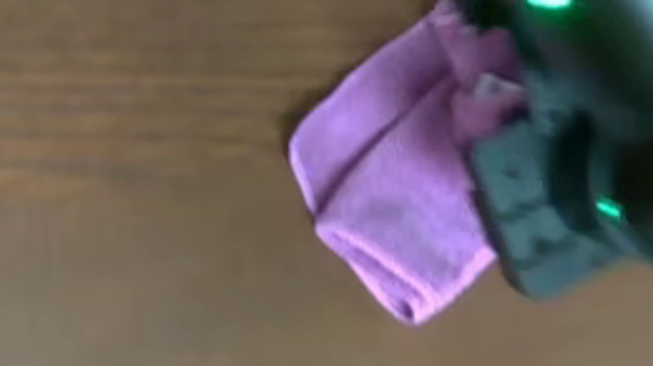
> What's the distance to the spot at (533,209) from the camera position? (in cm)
The spot at (533,209) lies at roughly 29.4 centimetres from the camera.
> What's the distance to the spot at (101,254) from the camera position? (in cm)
The spot at (101,254) lies at roughly 38.6 centimetres from the camera.
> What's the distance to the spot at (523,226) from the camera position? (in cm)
The spot at (523,226) lies at roughly 29.6 centimetres from the camera.
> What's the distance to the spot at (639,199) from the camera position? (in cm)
The spot at (639,199) lies at roughly 22.4 centimetres from the camera.
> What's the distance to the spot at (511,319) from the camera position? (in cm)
The spot at (511,319) lies at roughly 44.6 centimetres from the camera.
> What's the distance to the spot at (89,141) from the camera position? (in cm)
The spot at (89,141) lies at roughly 39.6 centimetres from the camera.
